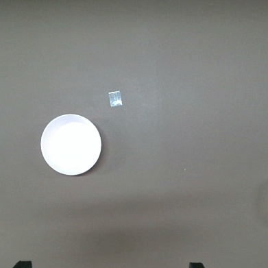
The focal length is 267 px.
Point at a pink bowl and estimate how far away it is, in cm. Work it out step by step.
Location: (71, 144)
Edge pixels: (43, 131), (98, 158)
Apparent size = √((98 - 43)² + (158 - 131)²) = 61 px
Real size ≈ 12.5 cm
Depth = focal length · real size / apparent size = 267 · 12.5 / 61 = 54.7 cm
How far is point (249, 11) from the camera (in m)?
0.534
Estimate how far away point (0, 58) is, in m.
0.549
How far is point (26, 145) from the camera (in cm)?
56.7
